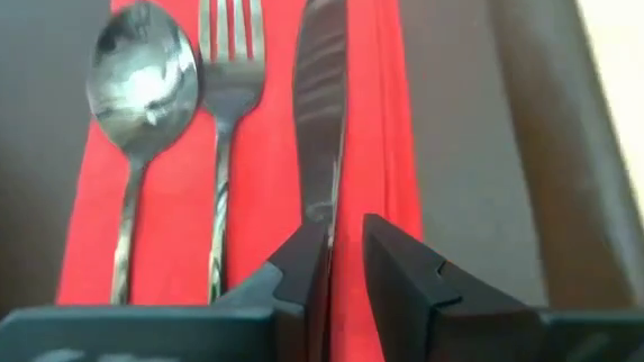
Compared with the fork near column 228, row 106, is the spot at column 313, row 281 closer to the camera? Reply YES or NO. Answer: YES.
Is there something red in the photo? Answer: Yes, there is.
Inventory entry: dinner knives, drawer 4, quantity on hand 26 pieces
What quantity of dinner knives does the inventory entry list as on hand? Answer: The entry lists 26 pieces on hand.
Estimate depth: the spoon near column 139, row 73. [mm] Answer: 126
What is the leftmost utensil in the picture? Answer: A spoon
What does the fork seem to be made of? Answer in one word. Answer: Metal
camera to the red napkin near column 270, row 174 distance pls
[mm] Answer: 125
